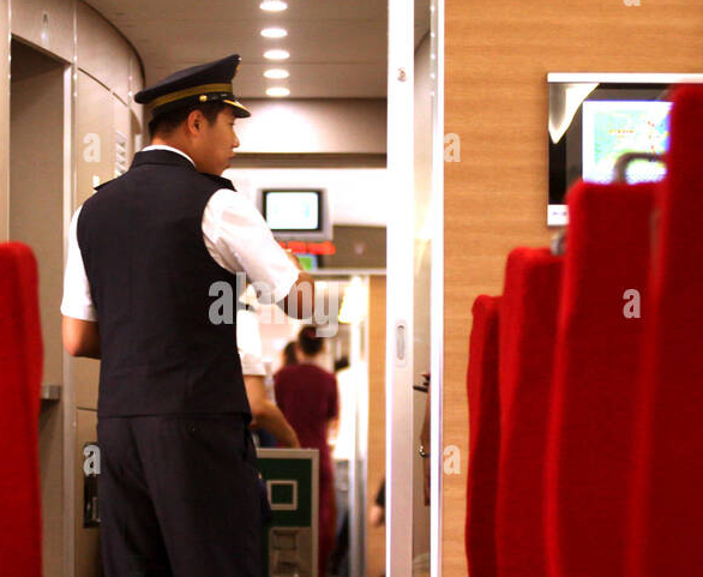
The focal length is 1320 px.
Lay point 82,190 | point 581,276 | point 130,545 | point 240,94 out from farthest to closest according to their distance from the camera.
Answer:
point 240,94 → point 82,190 → point 130,545 → point 581,276

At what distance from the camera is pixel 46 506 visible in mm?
4523

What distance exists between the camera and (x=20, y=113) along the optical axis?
4.86 meters

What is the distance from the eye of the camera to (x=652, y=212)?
56.6 inches

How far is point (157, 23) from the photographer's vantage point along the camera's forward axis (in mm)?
5716

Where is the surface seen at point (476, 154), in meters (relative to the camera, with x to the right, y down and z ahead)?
(0.37, -0.39, 3.95)

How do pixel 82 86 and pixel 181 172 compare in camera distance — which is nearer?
pixel 181 172

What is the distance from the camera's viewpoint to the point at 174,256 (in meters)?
3.54

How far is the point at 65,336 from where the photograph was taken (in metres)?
3.74

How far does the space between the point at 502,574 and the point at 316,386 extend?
21.7ft

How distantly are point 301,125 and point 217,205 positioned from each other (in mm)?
4017

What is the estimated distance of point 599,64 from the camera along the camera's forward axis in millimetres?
4017

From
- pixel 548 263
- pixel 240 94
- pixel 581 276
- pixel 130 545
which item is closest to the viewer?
pixel 581 276

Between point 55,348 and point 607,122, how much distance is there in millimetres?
2122

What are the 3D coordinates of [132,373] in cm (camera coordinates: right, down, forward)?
(-59, 23, 353)

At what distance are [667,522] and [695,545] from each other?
0.11ft

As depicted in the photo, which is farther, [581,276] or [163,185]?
[163,185]

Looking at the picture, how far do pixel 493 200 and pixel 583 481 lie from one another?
2.45 m

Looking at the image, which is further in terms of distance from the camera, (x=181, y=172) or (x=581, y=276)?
(x=181, y=172)

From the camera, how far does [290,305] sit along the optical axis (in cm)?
367

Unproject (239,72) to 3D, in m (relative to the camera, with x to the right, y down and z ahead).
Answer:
(-0.61, -1.16, 7.12)

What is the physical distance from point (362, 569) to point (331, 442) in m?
1.13

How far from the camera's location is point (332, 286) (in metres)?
10.9
